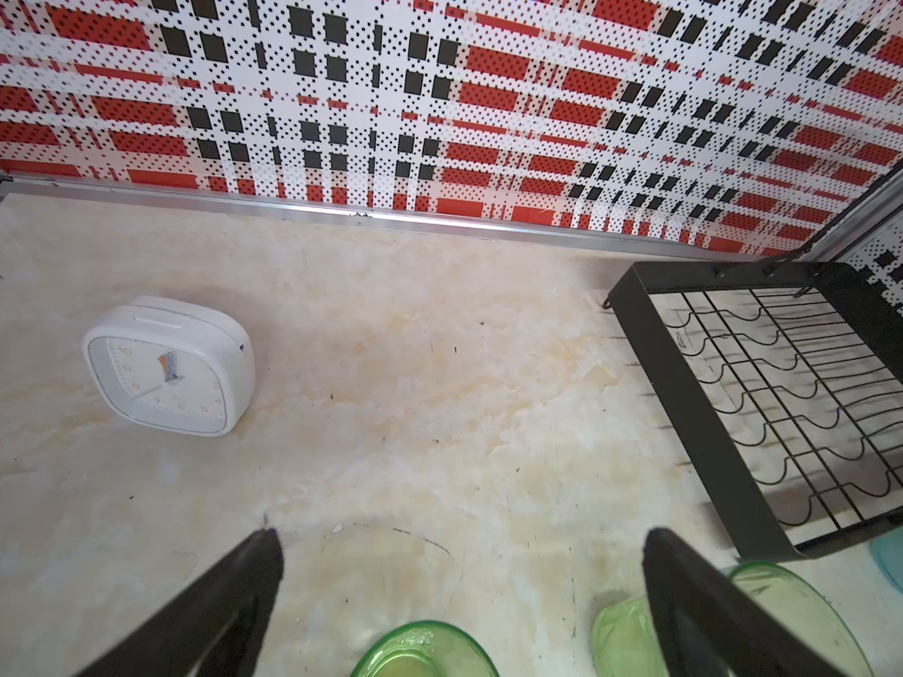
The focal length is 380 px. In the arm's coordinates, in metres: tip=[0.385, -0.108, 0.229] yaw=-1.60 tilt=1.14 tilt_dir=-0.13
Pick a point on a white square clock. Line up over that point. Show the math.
White square clock: at (170, 365)
Spot straight below the gripper: (386, 621)
Error right in the image: about -0.159 m
Error up in the image: about 0.122 m
Image right, in the arm's axes = (cos(yaw), sin(yaw)) = (cos(-1.60), sin(-1.60)) = (-0.029, -1.000)
Image up, in the arm's axes = (-sin(yaw), cos(yaw)) = (1.000, -0.029)
Move = error right * image right + error up * image up = -0.159 * (-0.029, -1.000) + 0.122 * (1.000, -0.029) = (0.127, 0.155) m
New position = tip + move = (0.385, -0.108) + (0.127, 0.155) = (0.512, 0.047) m
Length of the move = sqrt(0.127^2 + 0.155^2) = 0.200 m
Lined up before the move (within 0.02 m)? 0.200 >= 0.02, so no
